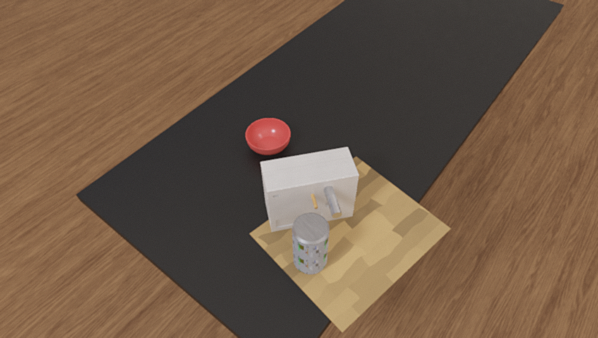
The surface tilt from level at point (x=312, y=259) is 90°.
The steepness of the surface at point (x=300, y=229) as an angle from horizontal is 0°.
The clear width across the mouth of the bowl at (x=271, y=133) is 10.2 centimetres.
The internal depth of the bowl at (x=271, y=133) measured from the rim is 3.8 centimetres.
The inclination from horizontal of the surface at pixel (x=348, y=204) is 90°.
